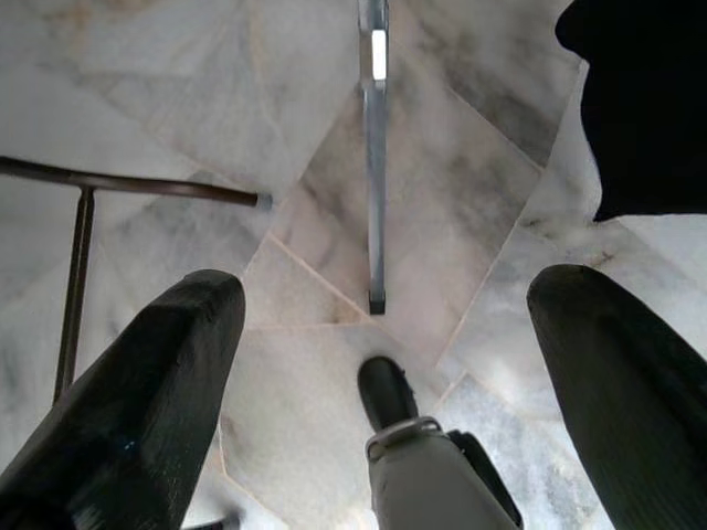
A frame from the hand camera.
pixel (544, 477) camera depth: 24.7 in
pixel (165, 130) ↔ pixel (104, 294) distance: 10.2 in
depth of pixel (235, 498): 24.8 in
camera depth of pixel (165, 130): 26.4 in
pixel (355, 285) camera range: 25.5 in
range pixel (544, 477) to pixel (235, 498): 17.2 in
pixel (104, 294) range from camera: 25.7 in
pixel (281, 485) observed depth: 24.9 in
